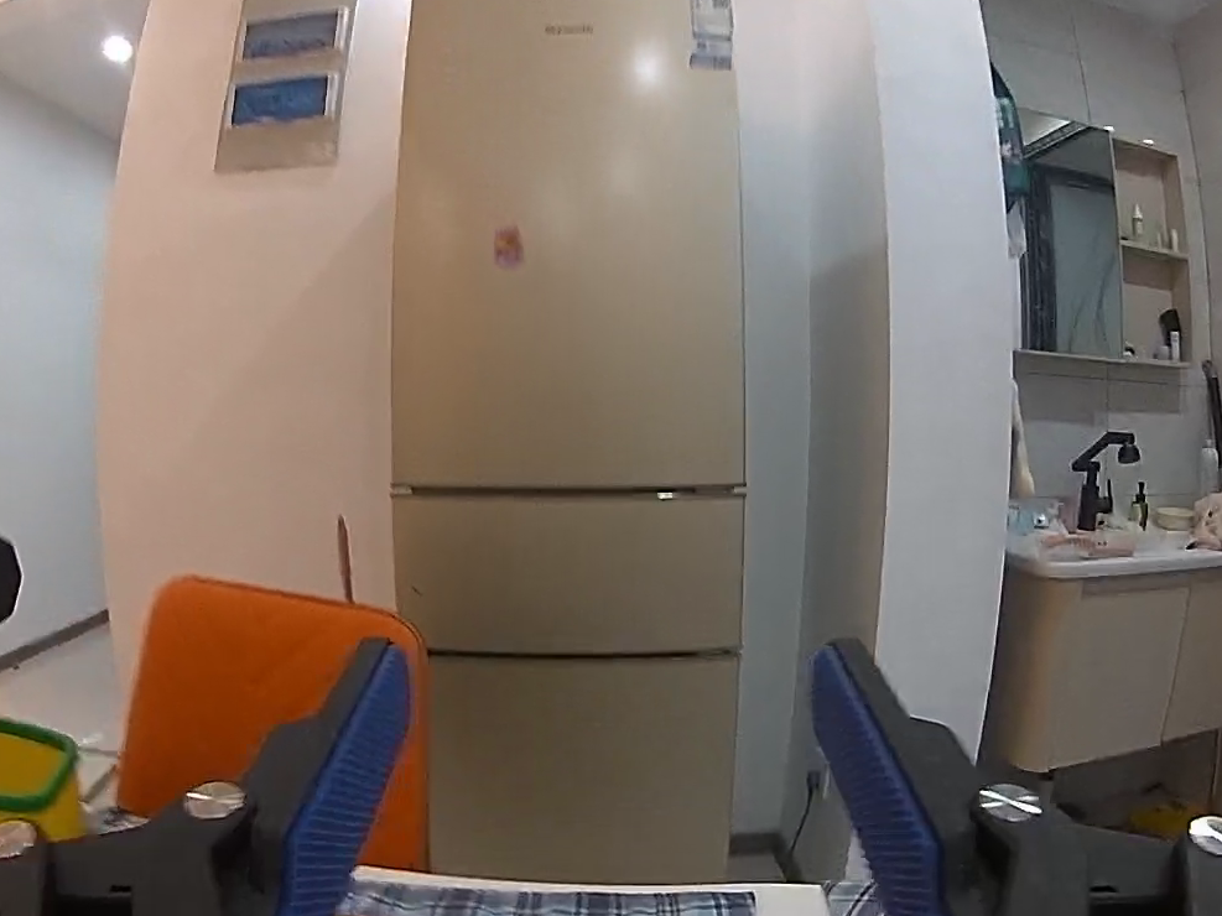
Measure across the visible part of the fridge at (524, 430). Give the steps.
Physical size: about 50.8 cm
Edges: (393, 430), (743, 430)
Size in pixels = 743 - 393 = 350 px
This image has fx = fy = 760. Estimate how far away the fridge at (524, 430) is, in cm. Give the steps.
Depth = focal length * physical size / size in pixels = 760 * 50.8 / 350 = 110.3 cm
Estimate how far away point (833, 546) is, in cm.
143.5
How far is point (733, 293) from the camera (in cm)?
108.3
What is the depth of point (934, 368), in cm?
116.9
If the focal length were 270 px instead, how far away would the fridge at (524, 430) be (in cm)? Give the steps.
Depth = focal length * physical size / size in pixels = 270 * 50.8 / 350 = 39.2 cm
